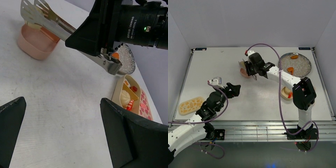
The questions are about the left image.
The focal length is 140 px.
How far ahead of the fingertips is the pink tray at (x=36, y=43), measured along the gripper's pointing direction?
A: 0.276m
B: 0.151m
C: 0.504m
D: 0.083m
A
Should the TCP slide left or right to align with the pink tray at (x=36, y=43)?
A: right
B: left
B
